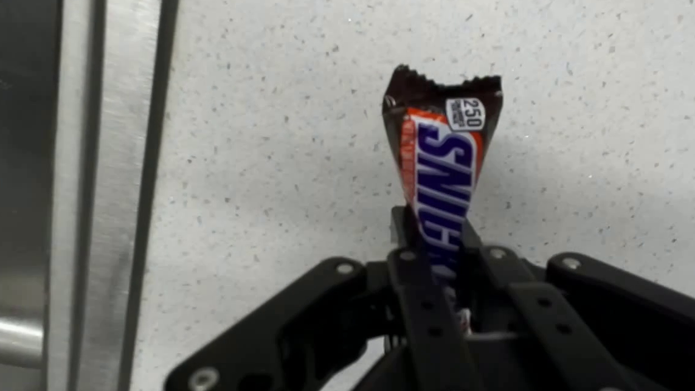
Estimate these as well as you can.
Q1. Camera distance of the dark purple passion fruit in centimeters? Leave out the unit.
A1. dark purple passion fruit not visible

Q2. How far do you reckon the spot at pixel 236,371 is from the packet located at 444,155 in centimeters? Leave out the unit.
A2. 8

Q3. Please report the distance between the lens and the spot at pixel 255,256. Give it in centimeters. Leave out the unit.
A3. 25

